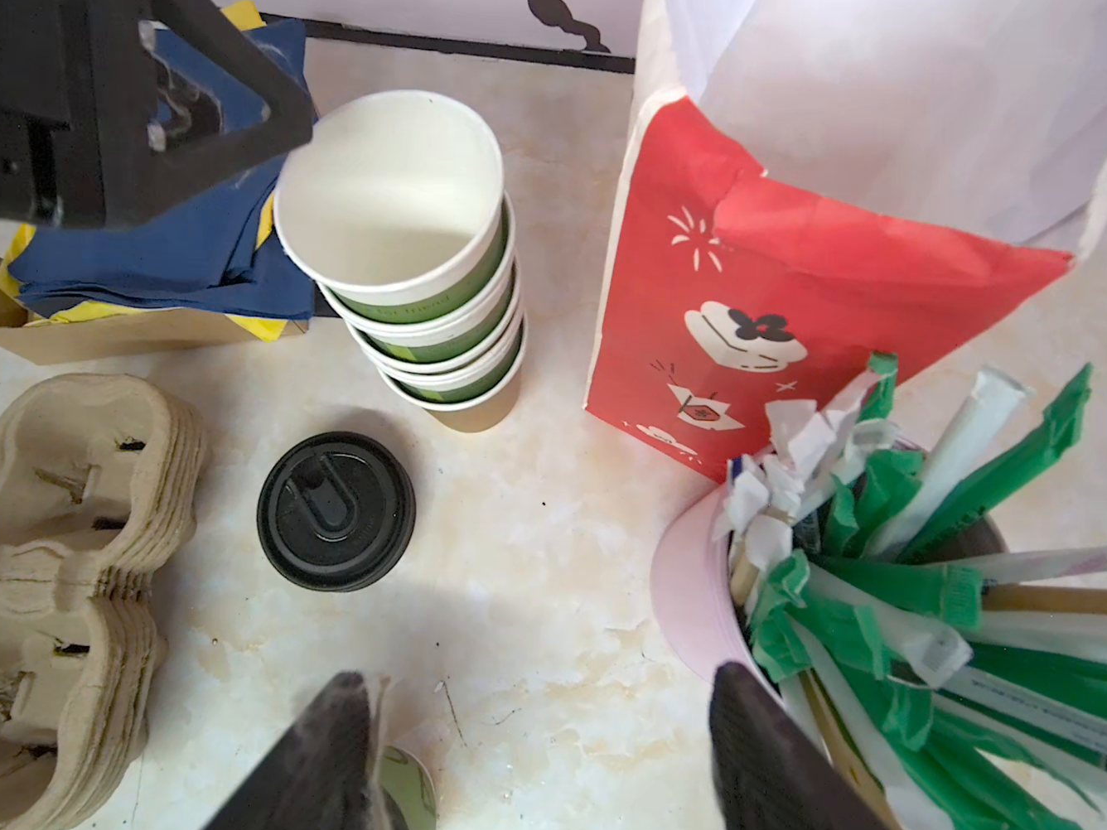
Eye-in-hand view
Q: Which side edge of the image does the tan pulp cup carrier manage to be nearer to than the black lid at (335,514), right or left?
Options: left | right
A: left
Q: In image pixel coordinates, with x growing rightward, does the black lid have a smaller x value than the tan pulp cup carrier?
Options: no | yes
A: no
